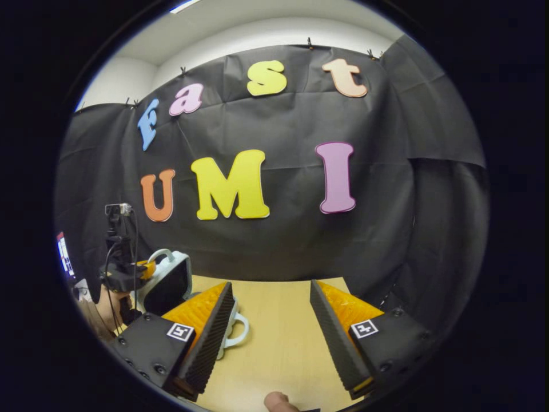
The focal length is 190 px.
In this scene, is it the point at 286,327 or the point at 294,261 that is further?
the point at 294,261

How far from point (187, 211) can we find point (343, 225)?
28.63 inches

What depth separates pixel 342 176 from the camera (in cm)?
72.0

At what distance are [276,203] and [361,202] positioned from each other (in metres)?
0.364

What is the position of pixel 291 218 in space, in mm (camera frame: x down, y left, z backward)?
(57, -72, -758)

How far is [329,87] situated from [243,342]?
1216 millimetres

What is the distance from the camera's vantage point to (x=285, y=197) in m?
0.752

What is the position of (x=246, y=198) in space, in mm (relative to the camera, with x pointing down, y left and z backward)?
(-39, 114, -773)

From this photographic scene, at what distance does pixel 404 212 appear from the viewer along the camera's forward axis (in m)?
0.748

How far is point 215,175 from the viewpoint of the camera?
0.787 meters

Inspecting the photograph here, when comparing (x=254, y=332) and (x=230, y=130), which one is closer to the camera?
(x=254, y=332)

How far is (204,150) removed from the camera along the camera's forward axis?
0.791m

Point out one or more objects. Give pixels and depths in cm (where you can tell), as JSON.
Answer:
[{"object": "base handle", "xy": [238, 333], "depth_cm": 50.8}, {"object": "raised lid", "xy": [170, 283]}]

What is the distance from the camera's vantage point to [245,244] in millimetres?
809

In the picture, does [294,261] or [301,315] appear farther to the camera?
[294,261]

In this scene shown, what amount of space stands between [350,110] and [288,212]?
0.577m

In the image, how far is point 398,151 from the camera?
713 mm

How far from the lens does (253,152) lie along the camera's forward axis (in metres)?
0.744
